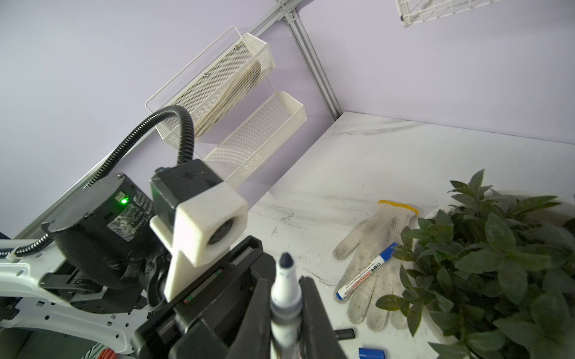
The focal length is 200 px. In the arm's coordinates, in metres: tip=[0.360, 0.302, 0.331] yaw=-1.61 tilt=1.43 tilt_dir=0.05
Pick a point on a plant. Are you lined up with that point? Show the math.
Plant: at (490, 259)
Where the gripper would land, going straight down: (281, 289)
Error right in the image ≈ 0.104 m
Error up in the image ≈ 0.029 m
Image right, in the arm's axes = (cos(yaw), sin(yaw)) = (cos(-1.61), sin(-1.61)) = (-0.039, -0.999)
Image up, in the arm's axes = (-sin(yaw), cos(yaw)) = (0.999, -0.039)
Move = error right · image right + error up · image up = 0.104 · (-0.039, -0.999) + 0.029 · (0.999, -0.039) = (0.025, -0.105) m
New position = tip + move = (0.360, 0.302) + (0.025, -0.105) = (0.385, 0.197) m
Length of the move = √(0.025² + (-0.105)²) = 0.108 m
Lined up (within 0.02 m)? 0.108 ≥ 0.02, so no
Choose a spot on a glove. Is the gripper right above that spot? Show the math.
Glove: at (374, 234)
Where the gripper would land, going straight down: (281, 289)
Error right in the image ≈ 0.033 m
Error up in the image ≈ 0.207 m
Image right, in the arm's axes = (cos(yaw), sin(yaw)) = (cos(-1.61), sin(-1.61)) = (-0.039, -0.999)
Image up, in the arm's axes = (-sin(yaw), cos(yaw)) = (0.999, -0.039)
Move = error right · image right + error up · image up = 0.033 · (-0.039, -0.999) + 0.207 · (0.999, -0.039) = (0.206, -0.041) m
New position = tip + move = (0.360, 0.302) + (0.206, -0.041) = (0.566, 0.261) m
Length of the move = √(0.206² + (-0.041)²) = 0.210 m
Lined up (within 0.02 m)? 0.210 ≥ 0.02, so no
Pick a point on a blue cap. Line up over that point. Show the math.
Blue cap: at (384, 253)
Where the gripper would land, going straight down: (281, 289)
Error right in the image ≈ 0.037 m
Error up in the image ≈ 0.165 m
Image right, in the arm's axes = (cos(yaw), sin(yaw)) = (cos(-1.61), sin(-1.61)) = (-0.039, -0.999)
Image up, in the arm's axes = (-sin(yaw), cos(yaw)) = (0.999, -0.039)
Move = error right · image right + error up · image up = 0.037 · (-0.039, -0.999) + 0.165 · (0.999, -0.039) = (0.163, -0.043) m
New position = tip + move = (0.360, 0.302) + (0.163, -0.043) = (0.523, 0.259) m
Length of the move = √(0.163² + (-0.043)²) = 0.169 m
Already lined up (within 0.02 m)? 0.169 ≥ 0.02, so no
